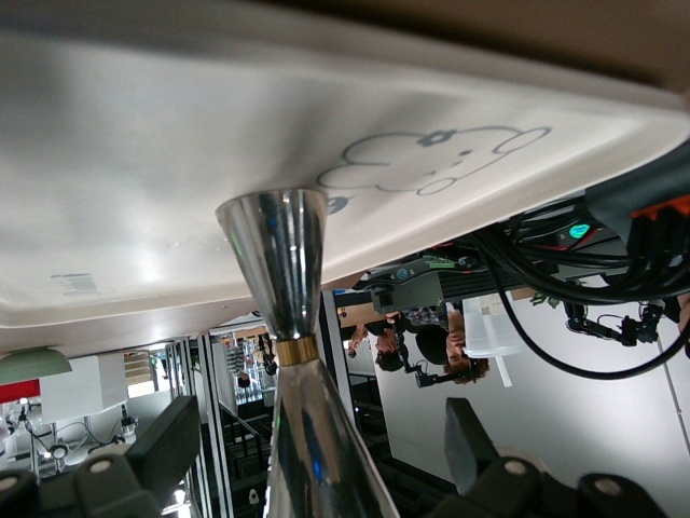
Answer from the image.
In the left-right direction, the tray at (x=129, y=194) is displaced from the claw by 5.1 centimeters left.
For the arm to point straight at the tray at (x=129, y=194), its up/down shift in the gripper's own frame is 8.5 centimeters up.
